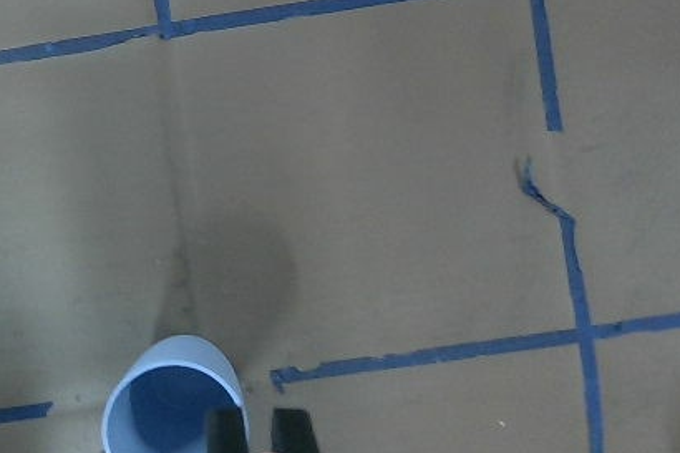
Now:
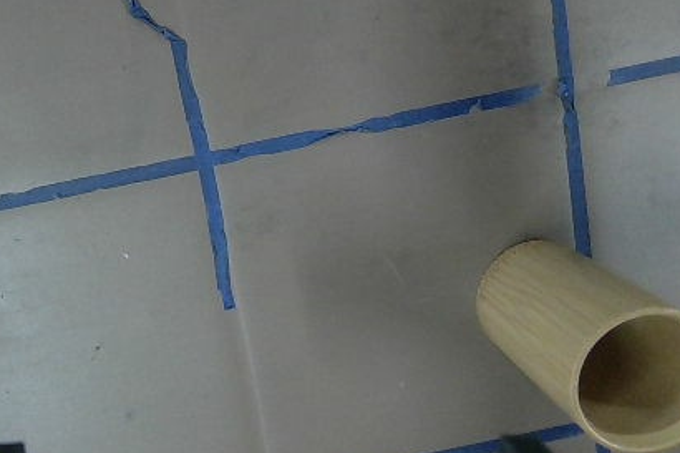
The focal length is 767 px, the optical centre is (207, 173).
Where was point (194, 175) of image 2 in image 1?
[574, 347]
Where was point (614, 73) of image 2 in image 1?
out of view
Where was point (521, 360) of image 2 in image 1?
out of view
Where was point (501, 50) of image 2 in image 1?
out of view
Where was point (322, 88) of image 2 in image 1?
out of view
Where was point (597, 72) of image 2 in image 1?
out of view
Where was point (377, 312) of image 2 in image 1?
out of view
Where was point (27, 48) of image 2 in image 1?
[423, 218]
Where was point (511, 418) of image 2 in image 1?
out of view
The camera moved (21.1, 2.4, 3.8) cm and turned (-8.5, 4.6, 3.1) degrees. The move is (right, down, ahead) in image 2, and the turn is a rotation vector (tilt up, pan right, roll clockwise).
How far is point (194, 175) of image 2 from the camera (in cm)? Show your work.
In image 1: (574, 347)
Lens distortion: small
Without the rotation = (574, 347) rotated by (8.5, -4.6, -3.1) degrees = (500, 209)
Disparity in x = 500 - 194 = 306 px
Pixels from centre = 500 - 207 = 293 px
Depth = (focal length * move right - pixels from centre * move ahead) / disparity = (767 * 21.1 - 293 * 3.8) / 306 = (16183.7 - 1113.4) / 306 = 15070.3 / 306 = 49.2 cm
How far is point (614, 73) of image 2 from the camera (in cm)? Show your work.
In image 1: out of view, so can't triangulate
Estimated depth: about 49.0 cm
